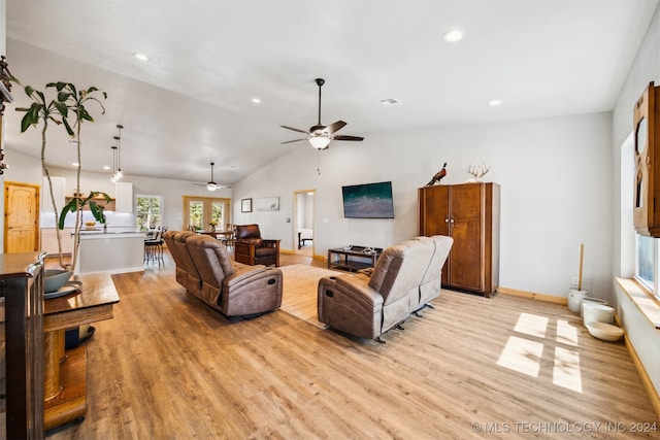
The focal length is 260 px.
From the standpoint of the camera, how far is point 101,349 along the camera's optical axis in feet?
7.84

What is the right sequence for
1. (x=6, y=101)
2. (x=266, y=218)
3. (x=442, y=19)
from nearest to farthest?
1. (x=6, y=101)
2. (x=442, y=19)
3. (x=266, y=218)

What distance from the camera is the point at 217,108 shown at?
5215 millimetres

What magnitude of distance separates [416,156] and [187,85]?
13.6 feet

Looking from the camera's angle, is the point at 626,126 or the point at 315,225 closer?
the point at 626,126

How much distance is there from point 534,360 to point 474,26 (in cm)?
293

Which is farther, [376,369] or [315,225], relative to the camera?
[315,225]

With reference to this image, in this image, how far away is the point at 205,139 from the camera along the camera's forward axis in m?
6.60

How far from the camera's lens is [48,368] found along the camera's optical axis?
1573 millimetres

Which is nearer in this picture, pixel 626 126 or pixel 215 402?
pixel 215 402

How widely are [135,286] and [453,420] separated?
192 inches

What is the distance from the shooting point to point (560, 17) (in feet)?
6.71

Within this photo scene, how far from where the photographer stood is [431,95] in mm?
3615

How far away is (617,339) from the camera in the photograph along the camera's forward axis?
259 centimetres

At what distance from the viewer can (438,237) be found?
128 inches

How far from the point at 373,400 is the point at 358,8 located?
2986mm

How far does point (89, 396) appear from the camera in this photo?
70.2 inches

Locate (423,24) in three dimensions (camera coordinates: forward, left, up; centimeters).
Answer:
(225, -80, 168)

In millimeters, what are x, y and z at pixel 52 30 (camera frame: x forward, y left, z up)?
(2783, 2950, 2014)

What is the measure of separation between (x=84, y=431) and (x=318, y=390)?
138cm

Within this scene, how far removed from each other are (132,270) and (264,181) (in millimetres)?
4743

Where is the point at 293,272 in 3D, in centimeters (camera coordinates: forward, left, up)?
(555, 78, -111)

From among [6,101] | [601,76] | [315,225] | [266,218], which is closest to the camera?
[6,101]
